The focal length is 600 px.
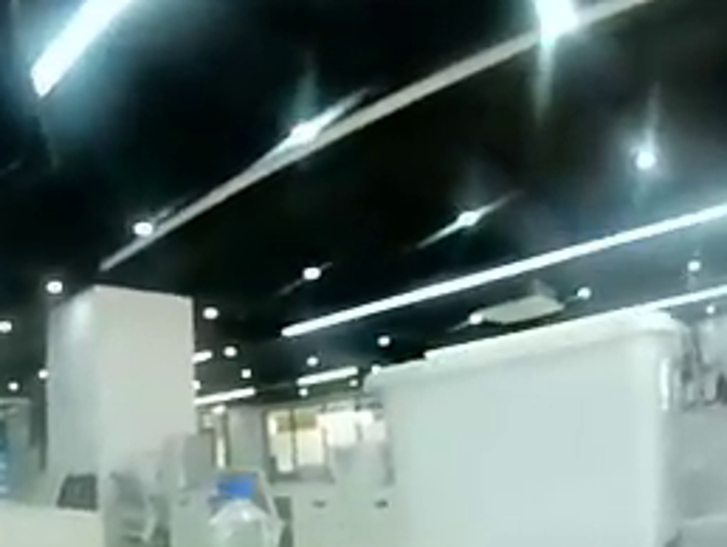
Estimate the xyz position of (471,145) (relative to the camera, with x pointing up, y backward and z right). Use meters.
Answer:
(0.863, -3.934, 0.755)

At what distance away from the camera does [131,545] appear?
3781 millimetres

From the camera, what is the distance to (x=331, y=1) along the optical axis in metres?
2.675

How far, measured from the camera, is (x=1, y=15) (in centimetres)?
60.1

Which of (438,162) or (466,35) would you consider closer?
(466,35)

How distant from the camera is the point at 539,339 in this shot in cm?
68.4

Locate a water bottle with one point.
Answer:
(240, 534)

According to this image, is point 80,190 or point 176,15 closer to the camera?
point 176,15

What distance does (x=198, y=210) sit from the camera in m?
4.091

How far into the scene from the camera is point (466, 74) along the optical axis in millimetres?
2900

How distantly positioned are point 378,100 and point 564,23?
43.41 inches

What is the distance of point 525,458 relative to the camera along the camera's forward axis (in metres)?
0.686

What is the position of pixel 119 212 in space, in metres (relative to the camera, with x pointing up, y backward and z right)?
(0.488, -4.173, -1.783)

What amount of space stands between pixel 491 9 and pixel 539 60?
0.536 metres

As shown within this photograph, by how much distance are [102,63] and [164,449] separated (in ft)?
9.234

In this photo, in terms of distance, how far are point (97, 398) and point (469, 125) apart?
3455mm

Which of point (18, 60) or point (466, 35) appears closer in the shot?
point (18, 60)

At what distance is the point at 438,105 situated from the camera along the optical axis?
139.87 inches
